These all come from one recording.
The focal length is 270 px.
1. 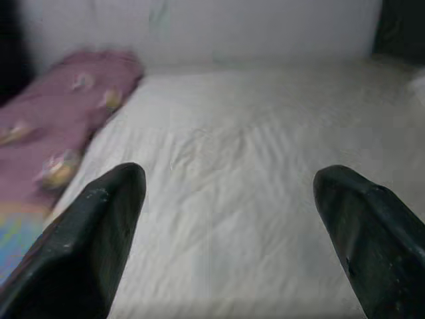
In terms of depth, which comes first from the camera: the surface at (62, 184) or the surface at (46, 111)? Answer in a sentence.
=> Comparing the surface at (62, 184) and the surface at (46, 111), the smaller distance from the camera belongs to the surface at (62, 184).
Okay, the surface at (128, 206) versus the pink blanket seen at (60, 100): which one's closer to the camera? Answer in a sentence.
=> The nearer to the camera, of the surface at (128, 206) and the pink blanket seen at (60, 100), is the surface at (128, 206).
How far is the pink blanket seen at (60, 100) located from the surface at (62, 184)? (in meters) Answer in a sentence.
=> Going straight from the pink blanket seen at (60, 100) to the surface at (62, 184) covers 0.528 m.
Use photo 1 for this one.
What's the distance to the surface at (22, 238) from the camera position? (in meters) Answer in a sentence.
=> Measured from the camera, the surface at (22, 238) is 0.413 m away.
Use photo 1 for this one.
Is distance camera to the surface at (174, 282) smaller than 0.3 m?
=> nope
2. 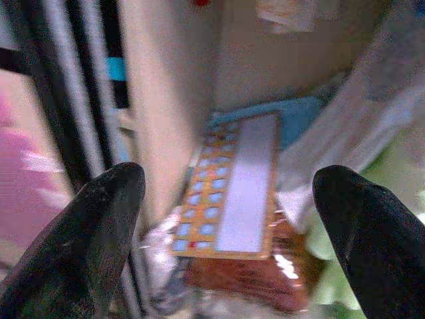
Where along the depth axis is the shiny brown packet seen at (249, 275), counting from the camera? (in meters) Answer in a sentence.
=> From where the picture was taken, the shiny brown packet seen at (249, 275) is about 0.503 m away.
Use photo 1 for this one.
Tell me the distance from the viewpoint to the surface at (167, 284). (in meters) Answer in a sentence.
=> The depth of the surface at (167, 284) is 0.365 m.
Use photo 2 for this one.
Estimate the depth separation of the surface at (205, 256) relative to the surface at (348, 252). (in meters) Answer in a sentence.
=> The surface at (205, 256) is more remote from the camera than the surface at (348, 252) by 0.441 m.
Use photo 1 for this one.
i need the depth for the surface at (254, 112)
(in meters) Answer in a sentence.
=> Seen from the camera, the surface at (254, 112) lies at a depth of 0.871 m.
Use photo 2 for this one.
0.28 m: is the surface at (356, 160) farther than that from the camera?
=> yep
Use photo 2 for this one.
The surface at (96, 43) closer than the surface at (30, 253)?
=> nope
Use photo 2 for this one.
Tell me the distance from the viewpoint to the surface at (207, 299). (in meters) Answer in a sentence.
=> The surface at (207, 299) sits 0.578 m from the camera.
